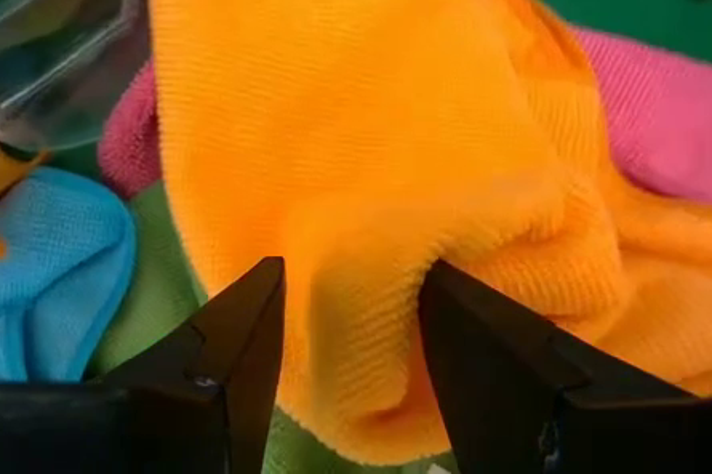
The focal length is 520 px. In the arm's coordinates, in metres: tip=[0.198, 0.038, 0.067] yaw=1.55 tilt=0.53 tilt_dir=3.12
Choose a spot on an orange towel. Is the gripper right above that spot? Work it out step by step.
Orange towel: pixel (365, 186)
Spot straight below the gripper: (337, 281)
Gap right in the image: about 0.008 m
Gap up in the image: about 0.022 m
Image right, in the arm's axes = (cos(yaw), sin(yaw)) = (cos(1.55), sin(1.55)) = (0.021, 1.000)
Image up, in the arm's axes = (-sin(yaw), cos(yaw)) = (-1.000, 0.021)
Move = gap right * image right + gap up * image up = 0.008 * (0.021, 1.000) + 0.022 * (-1.000, 0.021) = (-0.022, 0.008) m
Goal = tip + move = (0.198, 0.038) + (-0.022, 0.008) = (0.176, 0.046) m
Length of the move = sqrt((-0.022)^2 + 0.008^2) = 0.023 m
Lined up (within 0.02 m)? 0.023 >= 0.02, so no
